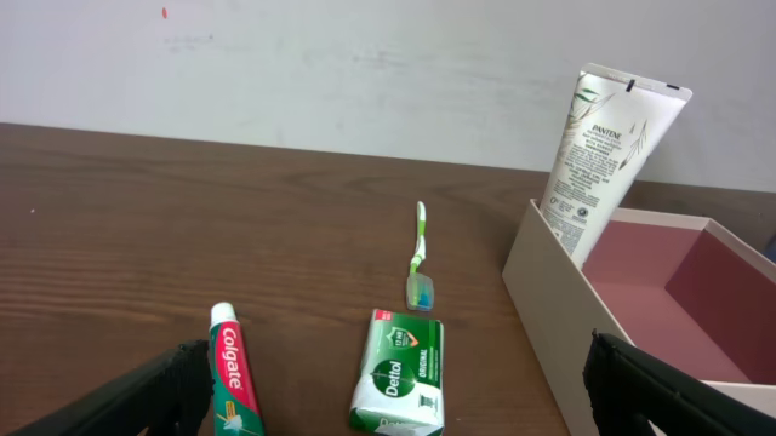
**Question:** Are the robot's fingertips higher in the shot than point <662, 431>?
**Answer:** Yes.

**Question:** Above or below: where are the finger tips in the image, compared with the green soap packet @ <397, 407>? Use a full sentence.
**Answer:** The finger tips appear above the green soap packet @ <397, 407> in the image.

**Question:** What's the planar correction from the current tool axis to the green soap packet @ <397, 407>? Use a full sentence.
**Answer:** It's 4 mm right and 134 mm down in the gripper's frame.

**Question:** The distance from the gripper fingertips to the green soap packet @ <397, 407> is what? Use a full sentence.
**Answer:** The straight-line distance between the gripper tips and the green soap packet @ <397, 407> is 163 mm.

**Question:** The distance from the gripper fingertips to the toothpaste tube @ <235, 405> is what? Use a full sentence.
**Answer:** The straight-line distance between the gripper tips and the toothpaste tube @ <235, 405> is 184 mm.

